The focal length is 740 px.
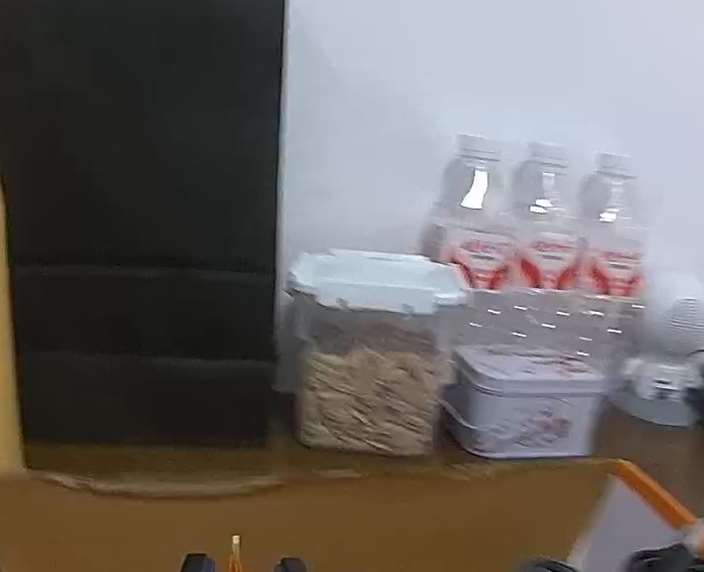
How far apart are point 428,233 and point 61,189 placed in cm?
29.6

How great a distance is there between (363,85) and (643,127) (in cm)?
26.1

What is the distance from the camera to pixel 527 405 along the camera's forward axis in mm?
526

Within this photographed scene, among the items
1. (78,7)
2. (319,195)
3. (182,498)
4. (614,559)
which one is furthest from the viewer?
(319,195)

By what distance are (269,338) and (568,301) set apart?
258 mm

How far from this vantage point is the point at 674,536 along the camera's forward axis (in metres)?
0.312

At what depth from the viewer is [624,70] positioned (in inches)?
24.49

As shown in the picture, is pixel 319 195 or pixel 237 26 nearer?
pixel 237 26

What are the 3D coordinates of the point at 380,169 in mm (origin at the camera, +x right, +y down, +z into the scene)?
(24, -96, 609)

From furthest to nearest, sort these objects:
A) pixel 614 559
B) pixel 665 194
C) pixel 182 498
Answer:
1. pixel 665 194
2. pixel 614 559
3. pixel 182 498

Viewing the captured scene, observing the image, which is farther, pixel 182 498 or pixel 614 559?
pixel 614 559

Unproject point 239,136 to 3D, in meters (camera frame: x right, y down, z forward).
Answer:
(-0.071, -0.098, 0.470)

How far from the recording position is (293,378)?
56.0 cm

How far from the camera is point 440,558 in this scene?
14.14 inches

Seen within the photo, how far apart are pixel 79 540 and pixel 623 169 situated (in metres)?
0.518

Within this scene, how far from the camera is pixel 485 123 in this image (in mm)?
614

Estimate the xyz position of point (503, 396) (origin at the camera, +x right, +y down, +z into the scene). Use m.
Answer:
(0.110, 0.077, 0.522)

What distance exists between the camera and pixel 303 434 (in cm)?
51.7

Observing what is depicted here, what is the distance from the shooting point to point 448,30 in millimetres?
591

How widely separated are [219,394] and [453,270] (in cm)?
19.4

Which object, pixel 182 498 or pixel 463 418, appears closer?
pixel 182 498

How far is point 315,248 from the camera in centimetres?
61.5

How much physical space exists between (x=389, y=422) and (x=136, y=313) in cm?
18.9
